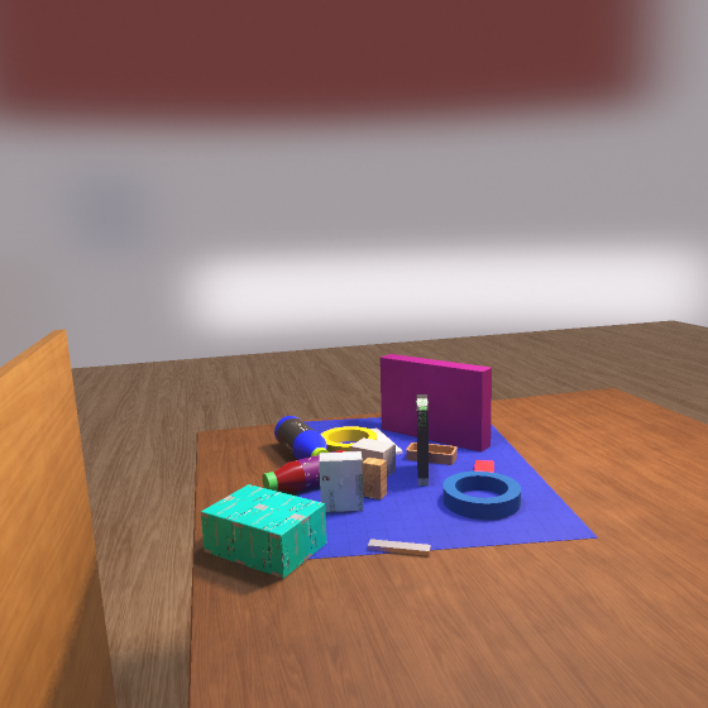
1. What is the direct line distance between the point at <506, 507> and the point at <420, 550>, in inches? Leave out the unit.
6.2
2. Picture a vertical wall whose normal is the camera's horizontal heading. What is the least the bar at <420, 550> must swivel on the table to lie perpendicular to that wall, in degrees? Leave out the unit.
76
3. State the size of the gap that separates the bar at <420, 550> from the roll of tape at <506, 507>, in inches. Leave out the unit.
4.0
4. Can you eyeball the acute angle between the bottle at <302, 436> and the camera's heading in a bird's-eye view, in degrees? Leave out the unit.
26
